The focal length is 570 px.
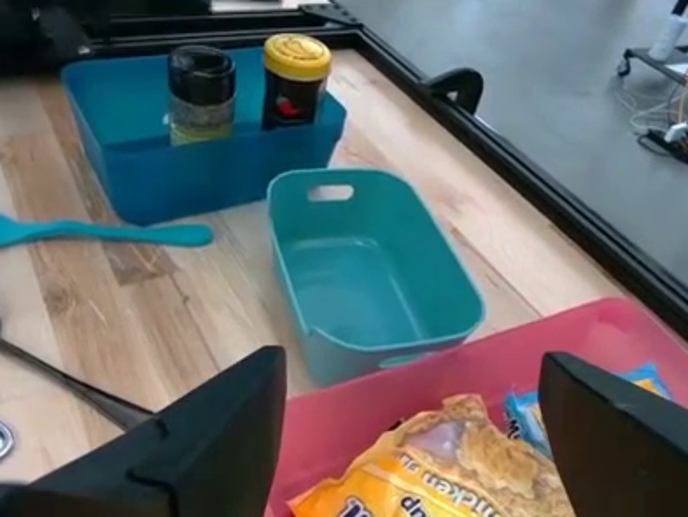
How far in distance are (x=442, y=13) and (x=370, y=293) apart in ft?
11.499

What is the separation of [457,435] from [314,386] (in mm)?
95

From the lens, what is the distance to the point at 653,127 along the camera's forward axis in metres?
2.806

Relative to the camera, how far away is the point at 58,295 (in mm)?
355

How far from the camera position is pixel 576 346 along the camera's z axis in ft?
1.126

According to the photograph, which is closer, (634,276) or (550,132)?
(634,276)

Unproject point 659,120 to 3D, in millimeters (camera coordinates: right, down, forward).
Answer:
(1632, -714, 2903)

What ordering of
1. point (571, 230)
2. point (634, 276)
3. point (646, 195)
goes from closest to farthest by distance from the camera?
point (634, 276), point (571, 230), point (646, 195)

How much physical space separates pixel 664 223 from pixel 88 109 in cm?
227.4

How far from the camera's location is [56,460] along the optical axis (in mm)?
281

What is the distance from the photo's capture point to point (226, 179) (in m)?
0.422

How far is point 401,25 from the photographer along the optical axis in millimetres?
3230

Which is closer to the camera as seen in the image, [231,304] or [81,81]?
[231,304]

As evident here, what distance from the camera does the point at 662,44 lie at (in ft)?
10.406

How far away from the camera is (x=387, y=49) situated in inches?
26.72

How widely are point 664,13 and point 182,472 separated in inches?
202.85

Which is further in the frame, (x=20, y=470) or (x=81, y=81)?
(x=81, y=81)

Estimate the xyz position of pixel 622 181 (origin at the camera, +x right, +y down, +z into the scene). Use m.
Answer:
(1.177, -0.324, 2.372)

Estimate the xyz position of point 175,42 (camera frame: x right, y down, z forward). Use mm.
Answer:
(-174, -223, 603)

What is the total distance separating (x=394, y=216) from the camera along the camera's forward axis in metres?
0.412

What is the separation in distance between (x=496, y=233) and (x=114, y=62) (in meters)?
0.331

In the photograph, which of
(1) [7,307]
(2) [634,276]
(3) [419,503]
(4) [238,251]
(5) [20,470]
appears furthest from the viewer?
(2) [634,276]

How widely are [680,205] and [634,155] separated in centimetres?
37.6
